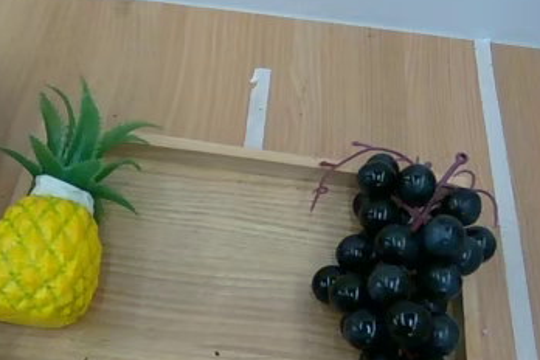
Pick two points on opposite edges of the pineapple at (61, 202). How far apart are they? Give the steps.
True size ≈ 12.8 cm
Edges: (35, 325), (87, 87)
Apparent size = √((87 - 35)² + (325 - 87)²) = 244 px
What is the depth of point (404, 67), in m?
0.441
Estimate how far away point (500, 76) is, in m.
0.441
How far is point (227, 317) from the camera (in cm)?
32.5
